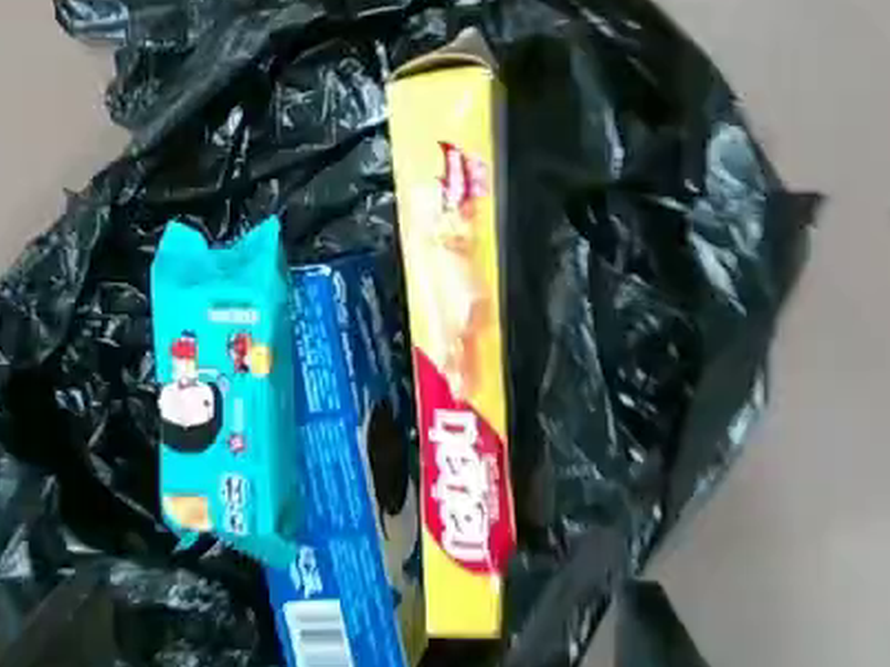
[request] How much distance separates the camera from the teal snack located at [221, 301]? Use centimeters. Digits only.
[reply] 30.5
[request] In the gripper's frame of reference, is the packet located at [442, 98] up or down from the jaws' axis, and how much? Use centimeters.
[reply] 10.4 up
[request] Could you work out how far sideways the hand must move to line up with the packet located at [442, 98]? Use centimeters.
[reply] 1.5 right
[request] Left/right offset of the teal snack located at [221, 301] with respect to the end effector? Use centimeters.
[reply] 6.3 left
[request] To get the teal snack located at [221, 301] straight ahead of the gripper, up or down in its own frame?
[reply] up
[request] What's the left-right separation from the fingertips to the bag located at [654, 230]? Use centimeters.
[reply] 8.8 right
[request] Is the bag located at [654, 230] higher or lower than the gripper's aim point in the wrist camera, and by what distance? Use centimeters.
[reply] 6.1 up
